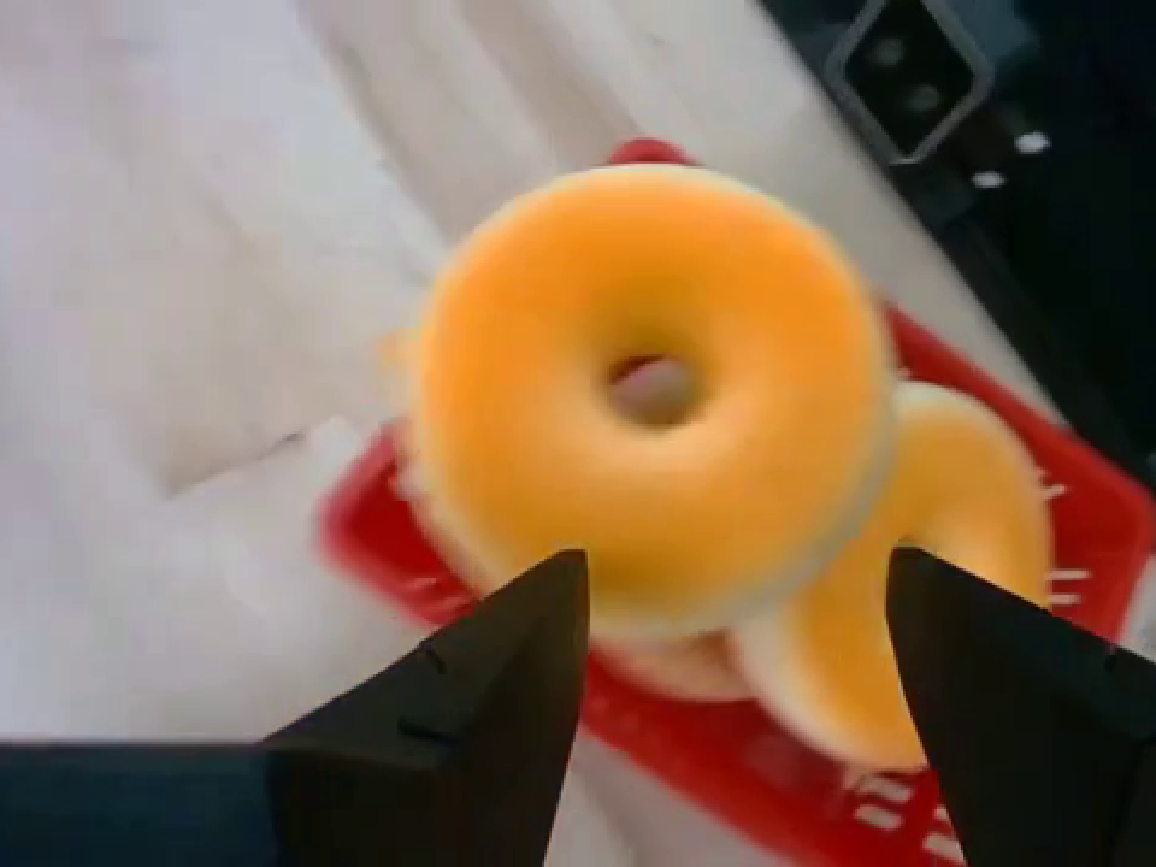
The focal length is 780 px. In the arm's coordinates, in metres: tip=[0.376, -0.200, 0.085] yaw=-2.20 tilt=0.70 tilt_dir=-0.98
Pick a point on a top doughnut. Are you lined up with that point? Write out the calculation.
Top doughnut: at (656, 396)
Where the gripper would land if lowered straight down: (729, 582)
Offset right in the image ≈ -0.010 m
Offset up in the image ≈ 0.030 m
Image right, in the arm's axes = (cos(yaw), sin(yaw)) = (cos(-2.20), sin(-2.20)) = (-0.589, -0.808)
Image up, in the arm's axes = (-sin(yaw), cos(yaw)) = (0.808, -0.589)
Move = offset right · image right + offset up · image up = -0.010 · (-0.589, -0.808) + 0.030 · (0.808, -0.589) = (0.030, -0.010) m
Goal = tip + move = (0.376, -0.200) + (0.030, -0.010) = (0.406, -0.210) m
Distance to move = √(0.030² + (-0.010)²) = 0.032 m
Lined up (within 0.02 m)? 0.032 ≥ 0.02, so no
